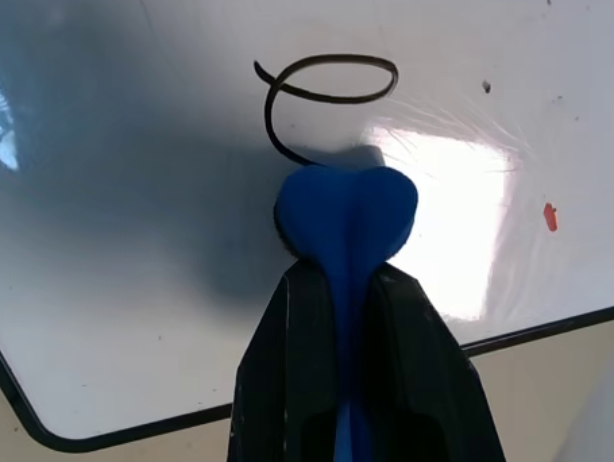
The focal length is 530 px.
What is the depth value of point (253, 157), in m? Number only. 0.146
Between the eraser at (346, 218) and point (85, 284), what's closest to the camera? eraser at (346, 218)
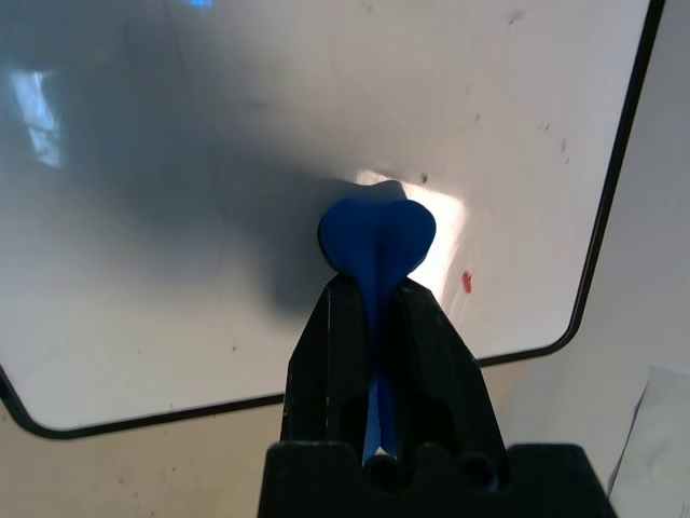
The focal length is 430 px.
What is the depth value of point (358, 310), in m? Number only. 0.096
Between point (370, 218) and point (439, 454), what's closest to the camera? point (439, 454)
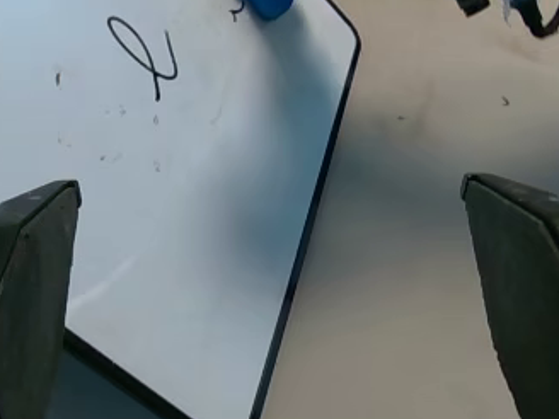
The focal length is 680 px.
What is the depth value of point (297, 406), in m? Number only. 0.164
Between point (437, 305) and point (551, 179), what's closest to the camera? point (437, 305)
